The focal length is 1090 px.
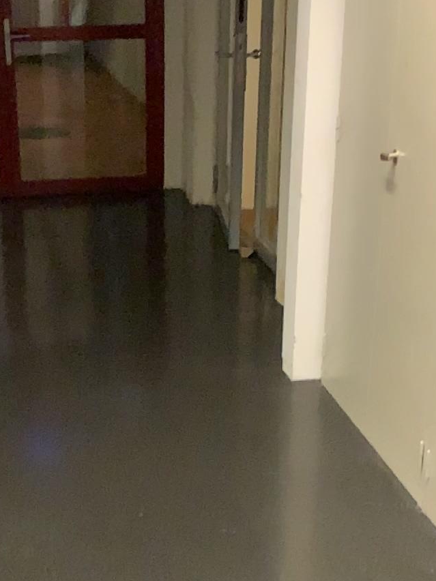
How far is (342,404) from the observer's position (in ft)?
12.7

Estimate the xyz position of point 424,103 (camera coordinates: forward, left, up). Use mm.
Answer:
(3094, -560, 508)

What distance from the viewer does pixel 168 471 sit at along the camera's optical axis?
3.43 metres

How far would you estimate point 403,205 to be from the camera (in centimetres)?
329

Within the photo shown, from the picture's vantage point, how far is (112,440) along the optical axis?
3.63 metres

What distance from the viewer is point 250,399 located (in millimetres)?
3966

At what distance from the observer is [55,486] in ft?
10.9

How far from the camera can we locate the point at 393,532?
10.1ft

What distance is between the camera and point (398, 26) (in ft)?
10.7

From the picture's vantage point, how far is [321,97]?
12.3 feet
